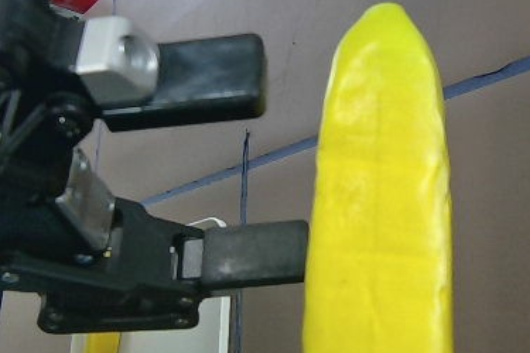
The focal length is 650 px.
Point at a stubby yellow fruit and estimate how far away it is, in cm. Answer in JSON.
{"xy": [376, 328], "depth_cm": 12.1}
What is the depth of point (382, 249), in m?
0.125
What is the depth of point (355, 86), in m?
0.138
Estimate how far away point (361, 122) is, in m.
0.134
